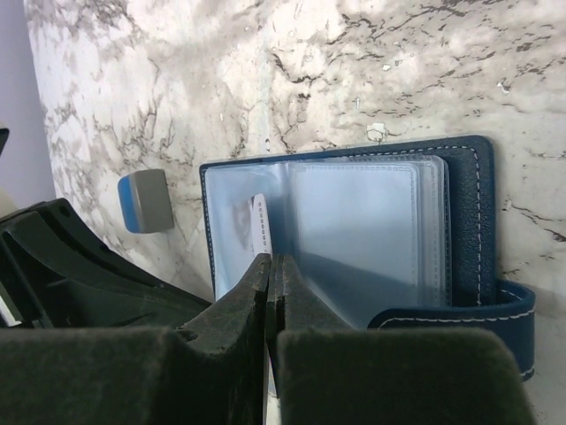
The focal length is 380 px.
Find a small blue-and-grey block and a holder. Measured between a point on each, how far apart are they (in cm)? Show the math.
Small blue-and-grey block: at (146, 200), depth ≈ 25.9 cm
Holder: at (357, 226), depth ≈ 13.5 cm
Offset across the image ≈ 12.2 cm
Depth offset = 25.9 − 13.5 = 12.4 cm
Distance = √(offset across the image² + depth offset²) = √(12.2² + 12.4²) = 17.4 cm
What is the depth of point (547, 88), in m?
0.094
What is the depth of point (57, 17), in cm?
39.7
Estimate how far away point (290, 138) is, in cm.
16.6
